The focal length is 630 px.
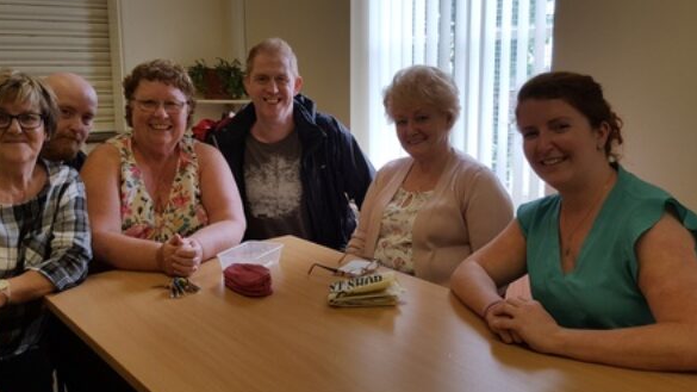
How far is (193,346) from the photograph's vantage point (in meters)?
1.30

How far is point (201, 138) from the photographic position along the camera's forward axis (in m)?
2.52

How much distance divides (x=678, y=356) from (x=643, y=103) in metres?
1.36

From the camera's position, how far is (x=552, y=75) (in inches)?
56.0

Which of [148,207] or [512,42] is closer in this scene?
[148,207]

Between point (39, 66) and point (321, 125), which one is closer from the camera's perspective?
point (321, 125)

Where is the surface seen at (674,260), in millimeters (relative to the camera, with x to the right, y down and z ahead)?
(613, 120, 1200)

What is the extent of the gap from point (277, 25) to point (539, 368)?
3.35 meters

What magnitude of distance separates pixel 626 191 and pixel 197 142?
1.33 metres

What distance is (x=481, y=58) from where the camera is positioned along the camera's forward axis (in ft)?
9.49

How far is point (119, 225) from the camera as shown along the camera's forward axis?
1.87 metres

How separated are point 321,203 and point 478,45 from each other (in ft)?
3.69

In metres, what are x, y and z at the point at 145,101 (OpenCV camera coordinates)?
(-0.63, -0.29, 1.93)

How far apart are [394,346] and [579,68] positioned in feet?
5.25

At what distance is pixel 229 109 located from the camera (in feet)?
14.8

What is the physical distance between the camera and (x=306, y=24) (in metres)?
3.86

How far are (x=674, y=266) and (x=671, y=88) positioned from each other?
1.19m

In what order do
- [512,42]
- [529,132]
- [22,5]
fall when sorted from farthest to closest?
[22,5], [512,42], [529,132]

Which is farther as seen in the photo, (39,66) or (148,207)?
(39,66)

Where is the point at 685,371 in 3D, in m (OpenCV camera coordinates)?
(0.59, 0.31, 1.13)

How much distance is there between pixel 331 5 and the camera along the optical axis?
3679mm

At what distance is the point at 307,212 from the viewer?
241 centimetres

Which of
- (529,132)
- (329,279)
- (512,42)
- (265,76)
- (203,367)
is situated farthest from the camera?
(512,42)
